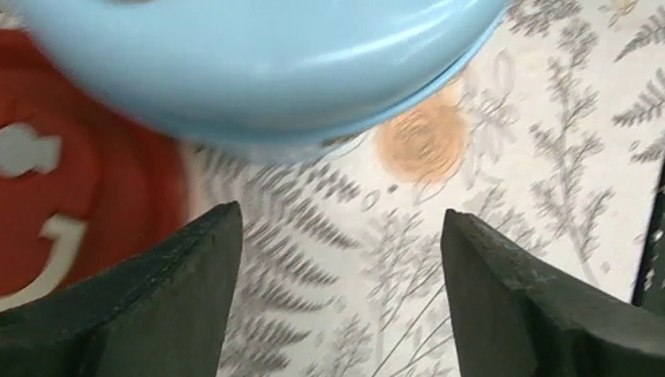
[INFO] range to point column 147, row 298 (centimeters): 8.9
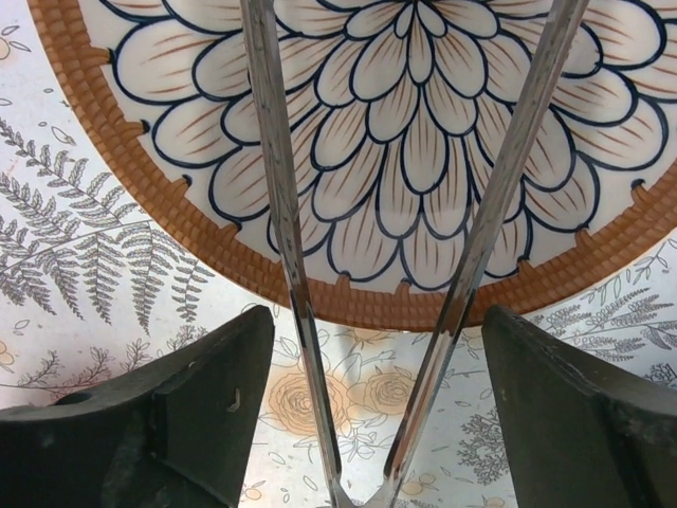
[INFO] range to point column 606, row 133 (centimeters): 14.1
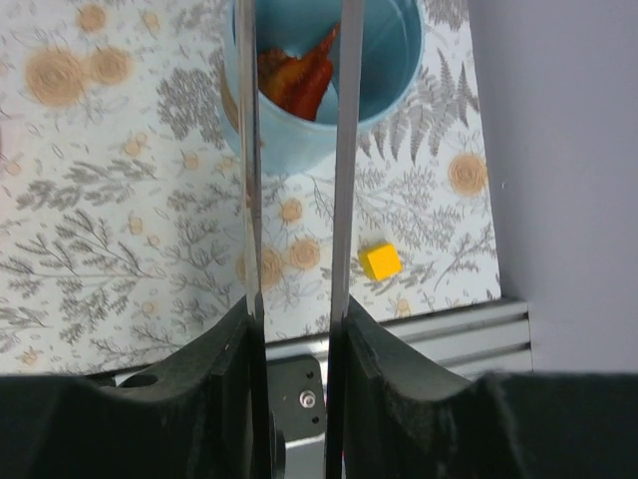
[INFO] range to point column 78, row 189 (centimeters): 33.1
